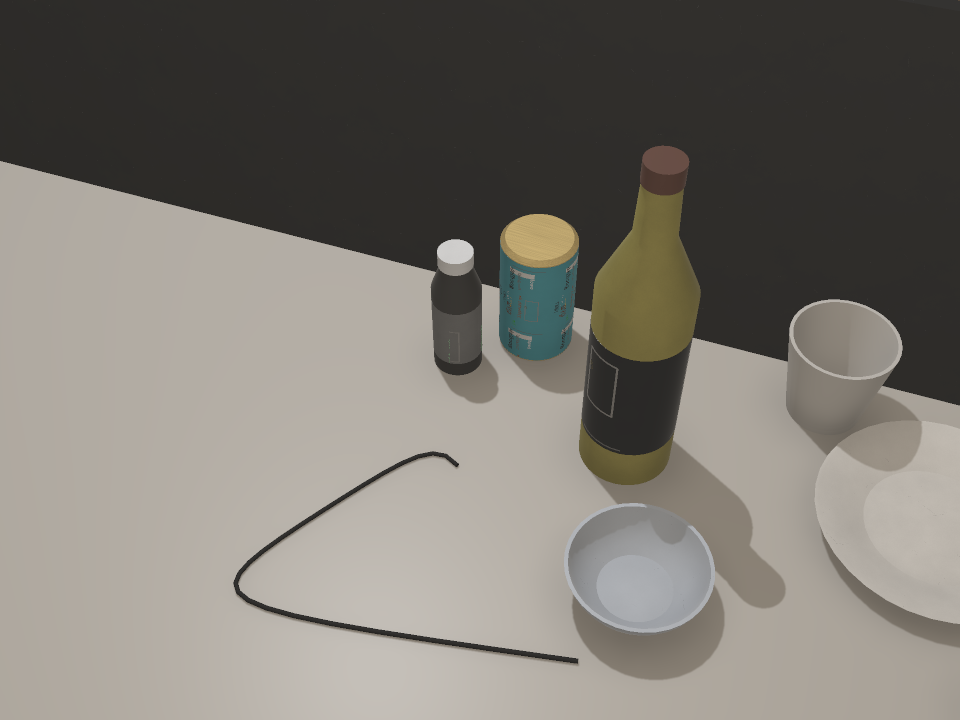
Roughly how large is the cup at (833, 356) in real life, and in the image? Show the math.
Physical size ≈ 11.1 cm
Opposite edges: (792, 417), (868, 307)
Size in pixels = √((868 - 792)² + (417 - 307)²) = 134 px
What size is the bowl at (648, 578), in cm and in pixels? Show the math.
Physical size ≈ 10.7 cm
Opposite edges: (587, 517), (690, 619)
Size in pixels = √((690 - 587)² + (619 - 517)²) = 145 px
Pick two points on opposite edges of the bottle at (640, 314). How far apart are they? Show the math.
Physical size ≈ 7.3 cm
Opposite edges: (592, 305), (694, 324)
Size in pixels = √((694 - 592)² + (324 - 305)²) = 104 px
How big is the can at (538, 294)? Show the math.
Physical size ≈ 13.1 cm
Opposite edges: (537, 360), (540, 214)
Size in pixels = √((540 - 537)² + (360 - 214)²) = 146 px
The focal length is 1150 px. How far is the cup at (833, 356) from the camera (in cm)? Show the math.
Depth = focal length × physical size / size in pixels = 1150 × 11.1 / 134 = 95.3 cm
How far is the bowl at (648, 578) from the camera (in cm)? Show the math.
Depth = focal length × physical size / size in pixels = 1150 × 10.7 / 145 = 84.9 cm
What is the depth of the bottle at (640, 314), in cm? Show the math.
Depth = focal length × physical size / size in pixels = 1150 × 7.3 / 104 = 80.7 cm
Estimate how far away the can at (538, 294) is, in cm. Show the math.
Depth = focal length × physical size / size in pixels = 1150 × 13.1 / 146 = 103.2 cm
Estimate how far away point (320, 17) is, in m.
1.391
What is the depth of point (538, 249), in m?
0.945
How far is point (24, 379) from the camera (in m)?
1.014
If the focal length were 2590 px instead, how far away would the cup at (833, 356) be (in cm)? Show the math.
Depth = focal length × physical size / size in pixels = 2590 × 11.1 / 134 = 214.5 cm
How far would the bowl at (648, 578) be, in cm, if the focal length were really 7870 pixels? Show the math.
Depth = focal length × physical size / size in pixels = 7870 × 10.7 / 145 = 580.8 cm
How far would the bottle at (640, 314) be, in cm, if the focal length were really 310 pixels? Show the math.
Depth = focal length × physical size / size in pixels = 310 × 7.3 / 104 = 21.8 cm
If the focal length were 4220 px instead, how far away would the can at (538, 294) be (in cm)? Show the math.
Depth = focal length × physical size / size in pixels = 4220 × 13.1 / 146 = 378.6 cm
